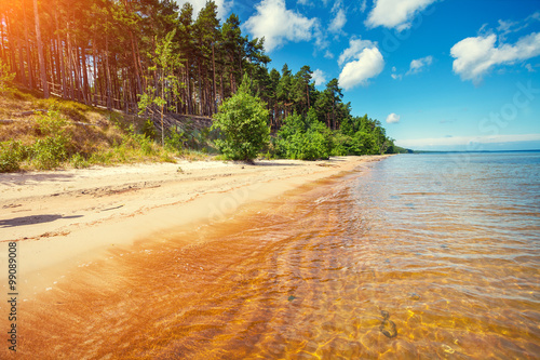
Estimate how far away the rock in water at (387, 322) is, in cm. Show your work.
Edges: (383, 310), (390, 338)
Actual span ~ 33.3 cm
Span in the image = sqrt((390 - 383)**2 + (338 - 310)**2) = 29 px
Focal length ~ 220 px
Depth = focal length * actual span / span in the image = 220 * 33.3 / 29 = 252.6 cm
